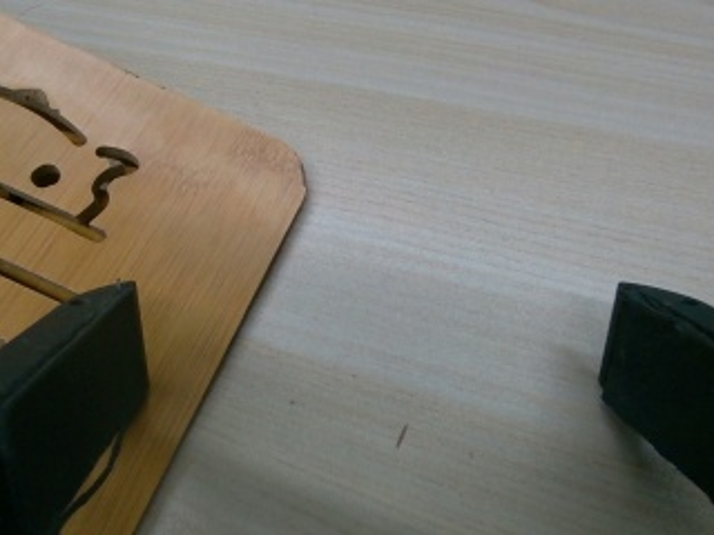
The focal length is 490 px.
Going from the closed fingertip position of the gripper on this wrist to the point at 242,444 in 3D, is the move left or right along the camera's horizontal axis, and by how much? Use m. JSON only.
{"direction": "left", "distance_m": 0.026}

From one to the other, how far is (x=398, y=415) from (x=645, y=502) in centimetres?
4.7

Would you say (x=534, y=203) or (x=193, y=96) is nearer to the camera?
(x=534, y=203)

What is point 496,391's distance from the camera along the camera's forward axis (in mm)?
102

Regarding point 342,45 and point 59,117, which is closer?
point 59,117

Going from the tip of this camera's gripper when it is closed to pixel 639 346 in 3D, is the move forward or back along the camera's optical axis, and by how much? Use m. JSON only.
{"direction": "back", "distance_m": 0.033}

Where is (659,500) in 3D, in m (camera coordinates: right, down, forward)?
(0.055, 0.043, 0.092)

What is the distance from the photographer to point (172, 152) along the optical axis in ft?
0.39

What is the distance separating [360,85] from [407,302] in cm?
7.1

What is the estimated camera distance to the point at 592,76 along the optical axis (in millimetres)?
143

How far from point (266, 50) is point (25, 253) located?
99mm

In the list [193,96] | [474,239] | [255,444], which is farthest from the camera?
[193,96]

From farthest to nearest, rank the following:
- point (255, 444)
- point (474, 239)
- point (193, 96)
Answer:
point (193, 96) > point (474, 239) > point (255, 444)

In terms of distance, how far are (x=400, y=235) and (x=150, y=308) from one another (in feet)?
0.20

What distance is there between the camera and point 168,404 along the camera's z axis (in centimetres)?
9.7

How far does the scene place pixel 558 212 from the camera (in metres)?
0.12

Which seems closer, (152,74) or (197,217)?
(197,217)

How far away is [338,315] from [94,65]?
91mm

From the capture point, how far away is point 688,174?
0.13m

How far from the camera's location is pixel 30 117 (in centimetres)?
11.3

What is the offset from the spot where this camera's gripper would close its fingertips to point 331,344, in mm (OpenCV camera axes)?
(-8, 11, -5)

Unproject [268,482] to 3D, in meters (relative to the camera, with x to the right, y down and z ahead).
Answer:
(-0.017, 0.042, 0.094)

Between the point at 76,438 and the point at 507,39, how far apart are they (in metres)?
0.15

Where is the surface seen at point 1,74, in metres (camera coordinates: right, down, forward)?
(-0.088, -0.048, 0.114)

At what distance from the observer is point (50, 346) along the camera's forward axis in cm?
5.7

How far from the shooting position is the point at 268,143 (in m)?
0.13

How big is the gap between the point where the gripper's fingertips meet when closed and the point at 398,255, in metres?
0.01
